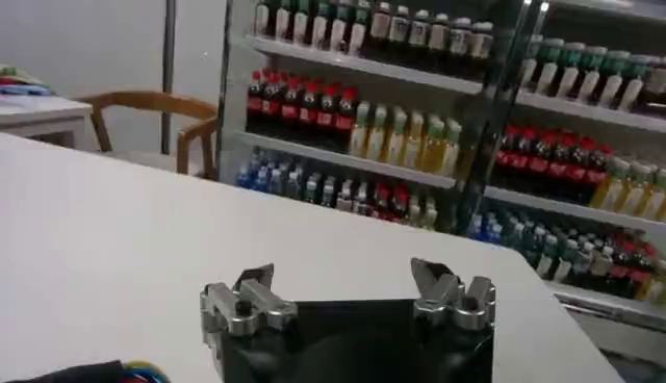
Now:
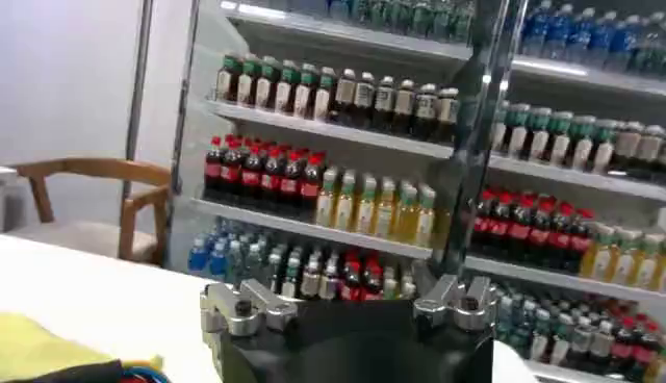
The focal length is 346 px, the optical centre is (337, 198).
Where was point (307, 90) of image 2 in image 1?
[343, 24]
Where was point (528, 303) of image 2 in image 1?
[539, 229]
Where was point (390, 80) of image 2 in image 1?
[425, 14]
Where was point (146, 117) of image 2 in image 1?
[180, 49]
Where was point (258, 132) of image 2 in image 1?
[293, 67]
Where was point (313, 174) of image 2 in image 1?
[348, 108]
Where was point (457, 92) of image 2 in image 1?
[491, 26]
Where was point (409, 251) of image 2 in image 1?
[433, 180]
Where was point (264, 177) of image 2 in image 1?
[302, 111]
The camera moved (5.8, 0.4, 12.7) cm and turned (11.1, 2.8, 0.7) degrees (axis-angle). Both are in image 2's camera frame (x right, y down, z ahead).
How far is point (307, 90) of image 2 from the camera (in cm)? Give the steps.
Same point in image 1: (343, 24)
Lens distortion: small
With the camera's turn undone = (343, 24) rotated by (-11.1, -2.8, -0.7) degrees = (325, 101)
Disparity in x = 325 - 307 = 18 px
Pixels from centre = 325 - 337 = -12 px
Depth = (focal length · move right - pixels from centre · move ahead) / disparity = (346 · 5.8 - (-12) · 12.7) / 18 = (2006.8 - (-152.4)) / 18 = 2159.2 / 18 = 120.0 cm
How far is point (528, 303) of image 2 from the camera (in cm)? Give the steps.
Same point in image 1: (539, 229)
Lens distortion: small
With the camera's turn undone = (539, 229) rotated by (-11.1, -2.8, -0.7) degrees = (524, 294)
Disparity in y = 294 - 303 = -9 px, too small to triangulate
Depth ≈ 123.9 cm
